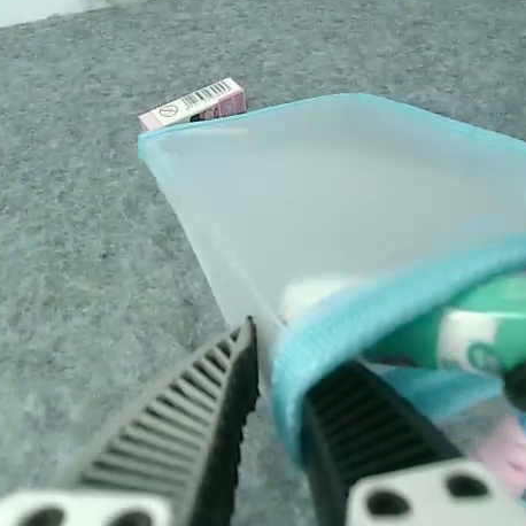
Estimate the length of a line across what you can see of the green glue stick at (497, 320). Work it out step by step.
Actual size ≈ 1.6 cm
Edges: (481, 285), (518, 364)
Size in the image = √((518 - 481)² + (364 - 285)²) = 87 px
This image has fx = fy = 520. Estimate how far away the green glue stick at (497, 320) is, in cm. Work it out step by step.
Distance from the camera = focal length · actual size / size in the image = 520 · 1.6 / 87 = 9.6 cm
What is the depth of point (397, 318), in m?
0.098
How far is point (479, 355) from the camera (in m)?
0.099
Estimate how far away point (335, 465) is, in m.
0.078
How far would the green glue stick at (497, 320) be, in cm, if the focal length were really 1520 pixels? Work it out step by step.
Distance from the camera = focal length · actual size / size in the image = 1520 · 1.6 / 87 = 28.0 cm
